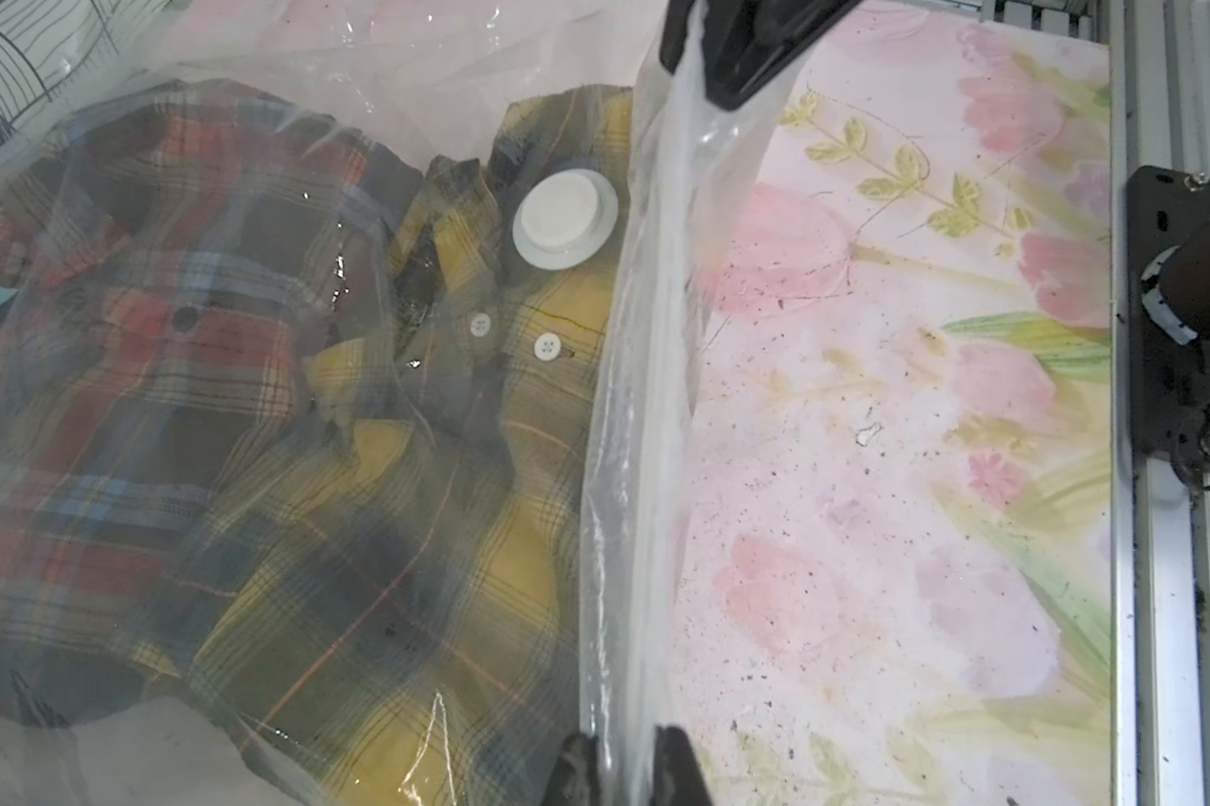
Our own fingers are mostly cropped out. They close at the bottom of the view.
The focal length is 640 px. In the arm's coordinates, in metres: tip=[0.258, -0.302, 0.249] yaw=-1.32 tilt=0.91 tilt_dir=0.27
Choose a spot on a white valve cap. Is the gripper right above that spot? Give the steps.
White valve cap: at (566, 222)
Where the gripper would land: (627, 768)
Offset right in the picture ≈ -0.032 m
Offset up in the picture ≈ 0.206 m
Picture right, in the arm's axes = (cos(yaw), sin(yaw)) = (cos(-1.32), sin(-1.32)) = (0.248, -0.969)
Picture up, in the arm's axes = (-sin(yaw), cos(yaw)) = (0.969, 0.248)
Move = offset right · picture right + offset up · picture up = -0.032 · (0.248, -0.969) + 0.206 · (0.969, 0.248) = (0.192, 0.082) m
Goal = tip + move = (0.258, -0.302) + (0.192, 0.082) = (0.450, -0.220) m
Distance to move = √(0.192² + 0.082²) = 0.209 m
Lined up (within 0.02 m)? 0.209 ≥ 0.02, so no
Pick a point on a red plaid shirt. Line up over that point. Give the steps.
Red plaid shirt: at (117, 363)
Where the gripper would land: (627, 768)
Offset right in the picture ≈ -0.260 m
Offset up in the picture ≈ 0.161 m
Picture right, in the arm's axes = (cos(yaw), sin(yaw)) = (cos(-1.32), sin(-1.32)) = (0.248, -0.969)
Picture up, in the arm's axes = (-sin(yaw), cos(yaw)) = (0.969, 0.248)
Move = offset right · picture right + offset up · picture up = -0.260 · (0.248, -0.969) + 0.161 · (0.969, 0.248) = (0.092, 0.292) m
Goal = tip + move = (0.258, -0.302) + (0.092, 0.292) = (0.350, -0.010) m
Distance to move = √(0.092² + 0.292²) = 0.306 m
Lined up already (within 0.02 m)? 0.306 ≥ 0.02, so no
